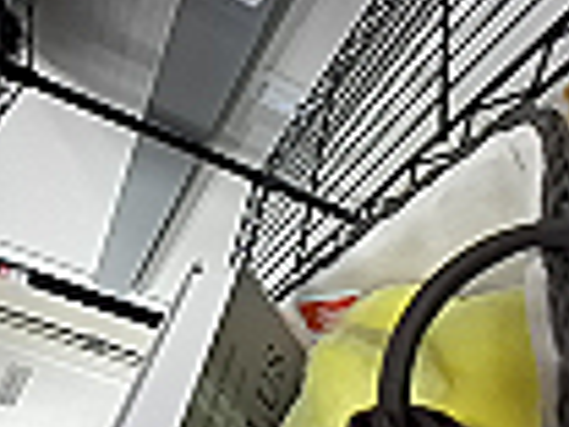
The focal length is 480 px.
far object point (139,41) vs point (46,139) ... point (46,139)
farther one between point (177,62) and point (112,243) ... point (112,243)
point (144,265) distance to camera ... 140.9 cm
